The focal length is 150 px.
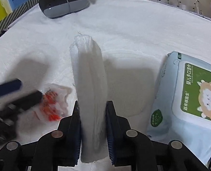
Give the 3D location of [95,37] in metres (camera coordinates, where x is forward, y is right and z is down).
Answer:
(0.304, -0.022, -0.103)

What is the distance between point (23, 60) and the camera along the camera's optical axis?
27.9 cm

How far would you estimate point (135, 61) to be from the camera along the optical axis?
10.40 inches

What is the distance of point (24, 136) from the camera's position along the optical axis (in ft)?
0.64

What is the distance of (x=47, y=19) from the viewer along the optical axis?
14.13 inches

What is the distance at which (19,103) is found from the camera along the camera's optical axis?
14.1cm

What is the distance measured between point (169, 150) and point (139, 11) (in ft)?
1.22

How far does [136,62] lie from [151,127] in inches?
5.08

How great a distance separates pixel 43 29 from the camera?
334mm

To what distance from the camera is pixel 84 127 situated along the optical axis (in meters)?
0.10

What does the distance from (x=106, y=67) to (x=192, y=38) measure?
0.22 metres

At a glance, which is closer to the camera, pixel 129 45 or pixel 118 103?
pixel 118 103

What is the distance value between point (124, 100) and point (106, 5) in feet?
0.96

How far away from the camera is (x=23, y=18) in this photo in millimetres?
382

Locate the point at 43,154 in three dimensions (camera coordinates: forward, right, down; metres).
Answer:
(0.064, -0.030, 0.035)

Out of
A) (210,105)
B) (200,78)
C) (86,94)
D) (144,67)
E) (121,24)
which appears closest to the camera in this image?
(86,94)

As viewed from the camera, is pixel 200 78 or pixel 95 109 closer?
pixel 95 109
